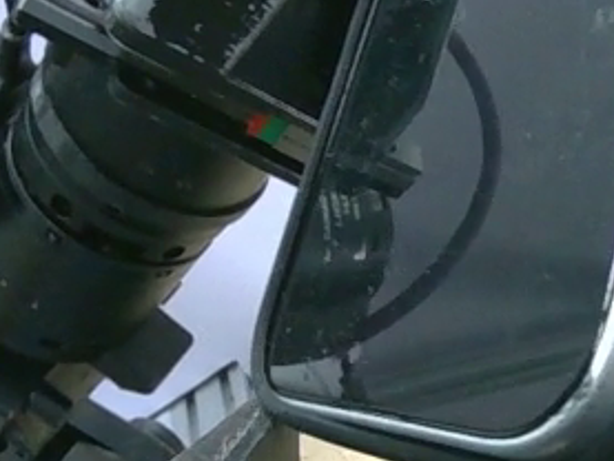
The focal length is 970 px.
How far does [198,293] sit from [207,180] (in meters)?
0.49

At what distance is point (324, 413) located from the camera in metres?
0.11

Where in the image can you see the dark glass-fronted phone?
(506, 91)

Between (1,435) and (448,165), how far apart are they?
22.1 centimetres

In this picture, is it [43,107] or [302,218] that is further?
[43,107]

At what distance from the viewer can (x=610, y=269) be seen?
80mm

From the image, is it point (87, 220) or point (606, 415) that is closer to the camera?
point (606, 415)

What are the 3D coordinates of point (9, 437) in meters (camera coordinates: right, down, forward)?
(-0.086, 0.062, 0.298)

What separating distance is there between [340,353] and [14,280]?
15.9cm

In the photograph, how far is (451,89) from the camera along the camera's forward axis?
0.375ft

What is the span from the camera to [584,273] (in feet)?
0.27

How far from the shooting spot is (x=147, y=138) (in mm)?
217

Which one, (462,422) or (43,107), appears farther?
(43,107)

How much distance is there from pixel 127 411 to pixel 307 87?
58.0 cm

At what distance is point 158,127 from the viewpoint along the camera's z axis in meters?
0.21

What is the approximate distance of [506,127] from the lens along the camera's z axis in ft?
0.33

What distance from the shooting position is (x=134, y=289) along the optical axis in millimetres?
252

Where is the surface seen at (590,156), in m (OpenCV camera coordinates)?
(0.026, -0.007, 0.088)
